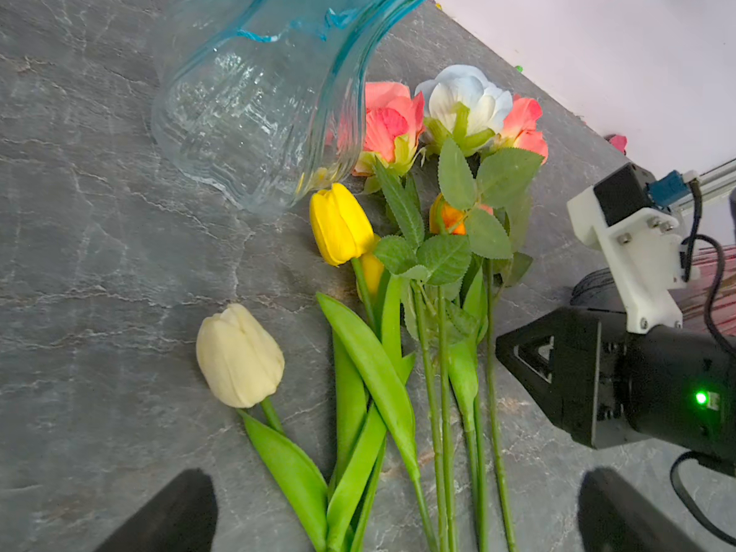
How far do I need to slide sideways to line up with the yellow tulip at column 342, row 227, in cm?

The lateral move that lines the hand up with the yellow tulip at column 342, row 227 is 2.7 cm to the left.

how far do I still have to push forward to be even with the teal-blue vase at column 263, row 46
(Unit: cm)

The forward distance from the fingertips along the tool axis to the teal-blue vase at column 263, row 46 is 12.8 cm.

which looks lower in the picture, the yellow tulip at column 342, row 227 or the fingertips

In the picture, the fingertips appear lower than the yellow tulip at column 342, row 227.

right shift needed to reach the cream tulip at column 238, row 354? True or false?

false

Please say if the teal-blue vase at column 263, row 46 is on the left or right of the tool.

With respect to the fingers, the teal-blue vase at column 263, row 46 is located on the left.

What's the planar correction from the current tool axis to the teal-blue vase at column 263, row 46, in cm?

To center the teal-blue vase at column 263, row 46 on the tool axis, the gripper moves 5.2 cm to the left and 8.2 cm up.

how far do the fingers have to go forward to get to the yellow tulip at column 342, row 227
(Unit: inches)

The forward offset of the yellow tulip at column 342, row 227 from the gripper's fingertips along the tool axis is 6.2 in.

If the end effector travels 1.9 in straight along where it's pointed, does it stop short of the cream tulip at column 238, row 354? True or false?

true

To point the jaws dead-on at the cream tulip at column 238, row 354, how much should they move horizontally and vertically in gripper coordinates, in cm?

In the gripper's frame, pointing the fingers straight at the cream tulip at column 238, row 354 calls for a shift of 6.8 cm to the left and 3.4 cm down.

